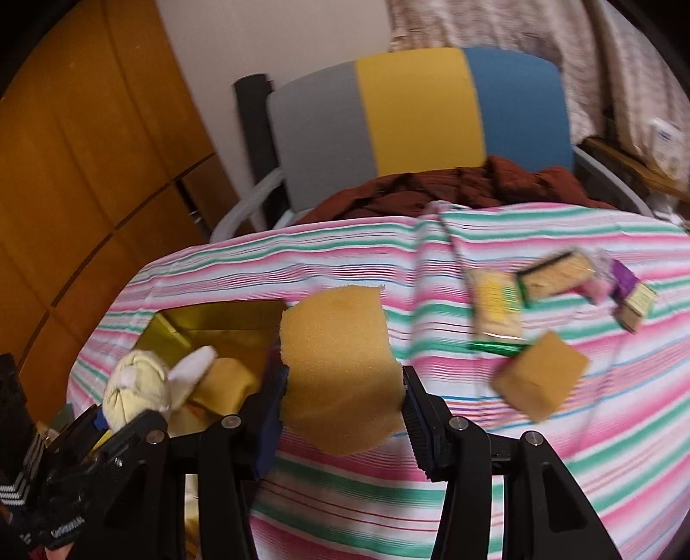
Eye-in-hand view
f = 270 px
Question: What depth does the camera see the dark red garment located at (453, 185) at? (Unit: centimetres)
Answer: 66.9 cm, roughly.

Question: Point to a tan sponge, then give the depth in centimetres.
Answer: (340, 370), 10.5 cm

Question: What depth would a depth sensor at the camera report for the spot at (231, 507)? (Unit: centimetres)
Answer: Roughly 4.2 cm.

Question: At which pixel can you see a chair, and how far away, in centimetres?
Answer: (413, 112), 66.5 cm

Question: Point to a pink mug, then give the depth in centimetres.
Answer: No pink mug in view, so I can't say.

